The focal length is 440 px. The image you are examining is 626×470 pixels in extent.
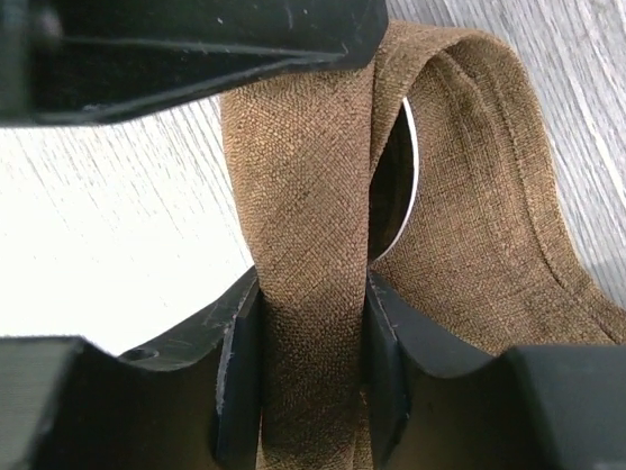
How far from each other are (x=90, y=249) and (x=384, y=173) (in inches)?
4.32

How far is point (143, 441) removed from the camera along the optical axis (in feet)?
0.177

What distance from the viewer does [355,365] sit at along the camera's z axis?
0.117m

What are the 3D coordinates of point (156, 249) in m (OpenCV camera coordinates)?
(-0.056, 0.005, 0.159)

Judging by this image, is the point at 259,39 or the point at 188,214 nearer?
the point at 259,39

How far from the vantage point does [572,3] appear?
130 mm

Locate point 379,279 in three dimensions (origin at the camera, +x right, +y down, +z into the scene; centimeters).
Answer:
(2.0, 1.3, 13.2)

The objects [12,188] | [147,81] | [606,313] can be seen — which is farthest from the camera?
[12,188]

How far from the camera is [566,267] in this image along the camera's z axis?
141mm

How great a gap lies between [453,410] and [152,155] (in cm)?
13.5

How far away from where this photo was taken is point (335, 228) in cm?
10.5

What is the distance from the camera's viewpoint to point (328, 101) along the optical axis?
99 mm

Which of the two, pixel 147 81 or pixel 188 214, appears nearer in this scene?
pixel 147 81

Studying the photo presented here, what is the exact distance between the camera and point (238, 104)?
101mm

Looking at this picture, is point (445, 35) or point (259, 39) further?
point (445, 35)

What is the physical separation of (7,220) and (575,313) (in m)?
0.203

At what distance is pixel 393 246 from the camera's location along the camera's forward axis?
147mm

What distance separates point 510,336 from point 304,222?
88 mm

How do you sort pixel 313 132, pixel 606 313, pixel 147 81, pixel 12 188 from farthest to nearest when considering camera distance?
pixel 12 188 → pixel 606 313 → pixel 313 132 → pixel 147 81

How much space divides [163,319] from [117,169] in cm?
5.7

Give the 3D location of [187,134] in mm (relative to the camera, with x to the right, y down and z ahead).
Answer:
(-43, -34, 150)

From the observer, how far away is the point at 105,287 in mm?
164
